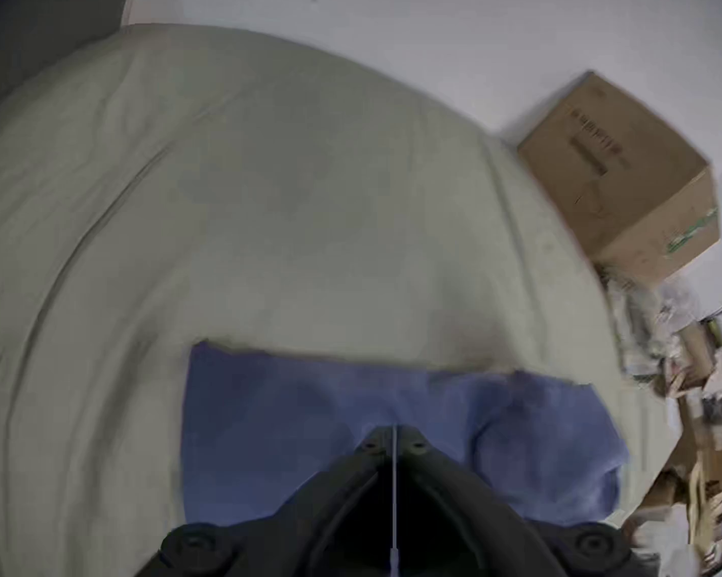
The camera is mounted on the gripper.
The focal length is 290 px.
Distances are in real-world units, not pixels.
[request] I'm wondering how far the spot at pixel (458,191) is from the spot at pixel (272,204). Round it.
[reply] 28 cm
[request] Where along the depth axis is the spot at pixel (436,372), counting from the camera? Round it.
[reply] 21 cm
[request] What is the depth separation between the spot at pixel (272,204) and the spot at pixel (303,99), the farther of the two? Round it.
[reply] 14 cm
